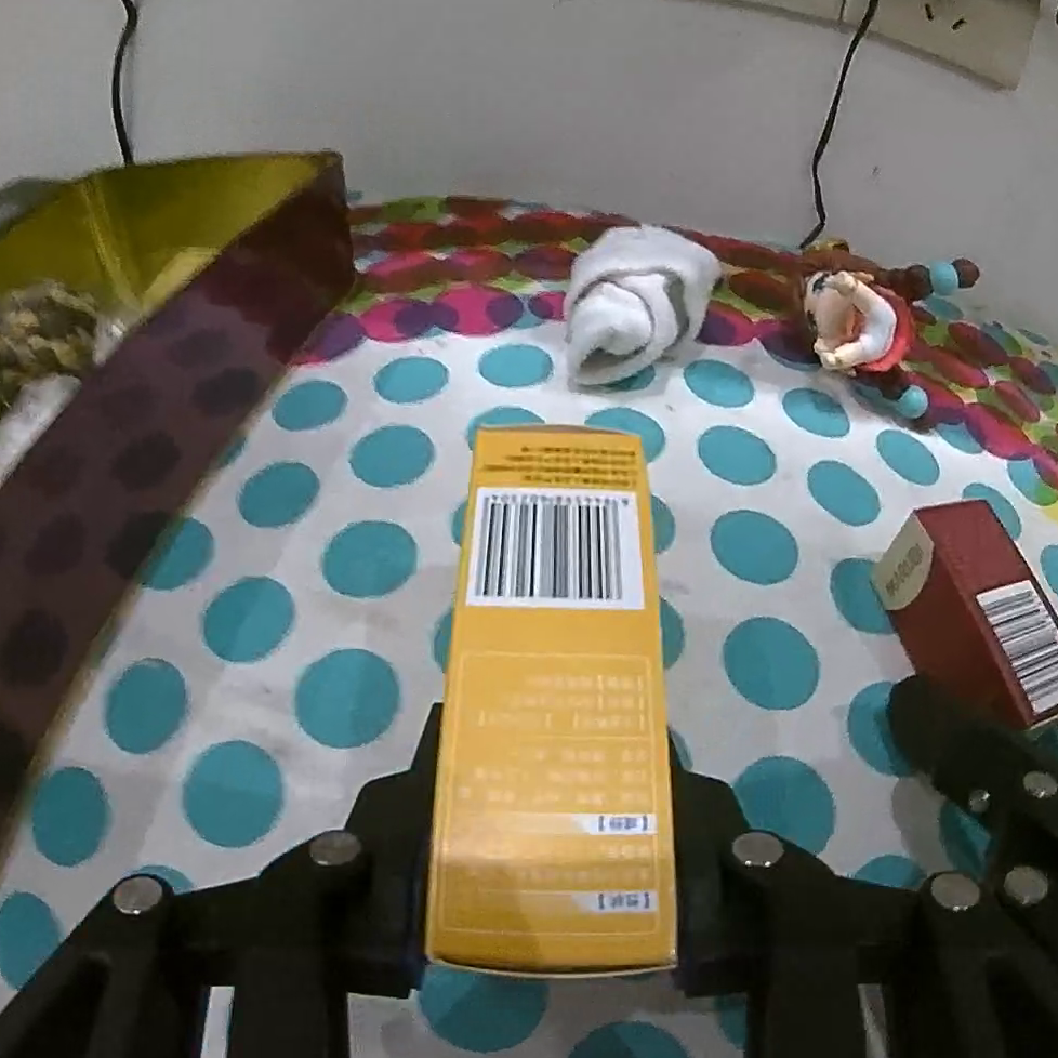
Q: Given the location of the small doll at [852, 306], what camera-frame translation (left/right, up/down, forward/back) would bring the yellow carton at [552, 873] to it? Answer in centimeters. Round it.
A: 10 right, 11 up, 12 forward
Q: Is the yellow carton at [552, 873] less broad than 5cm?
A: Yes
